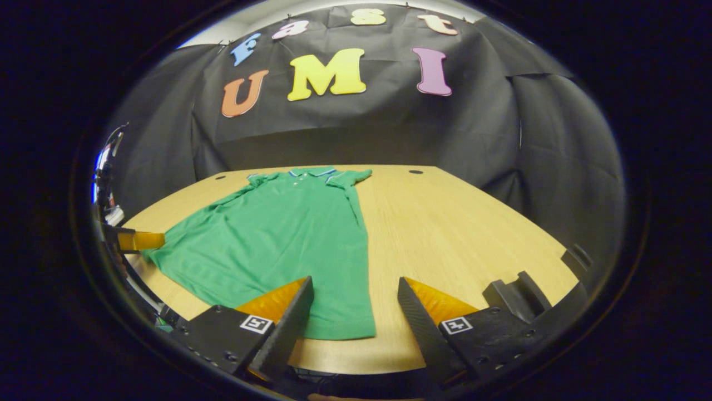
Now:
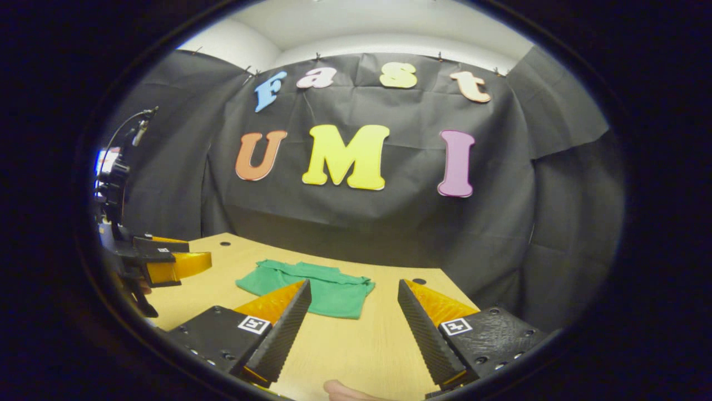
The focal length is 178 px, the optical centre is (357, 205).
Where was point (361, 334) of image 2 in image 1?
[365, 200]
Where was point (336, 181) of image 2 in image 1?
[320, 92]
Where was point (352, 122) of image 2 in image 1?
[328, 50]
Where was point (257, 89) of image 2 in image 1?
[233, 51]
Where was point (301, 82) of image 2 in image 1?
[276, 35]
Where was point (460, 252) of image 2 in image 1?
[452, 146]
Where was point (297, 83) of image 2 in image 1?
[272, 37]
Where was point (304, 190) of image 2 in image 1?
[291, 106]
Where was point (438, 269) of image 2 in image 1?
[434, 166]
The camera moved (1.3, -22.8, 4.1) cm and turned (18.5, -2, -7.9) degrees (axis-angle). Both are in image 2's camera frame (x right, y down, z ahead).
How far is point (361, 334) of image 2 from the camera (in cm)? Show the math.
In image 1: (365, 200)
Lens distortion: too large to triangulate
Depth by eye ~ 30.8 cm
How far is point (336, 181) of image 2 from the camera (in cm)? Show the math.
In image 1: (320, 92)
Lens distortion: too large to triangulate
Depth by eye ~ 71.9 cm
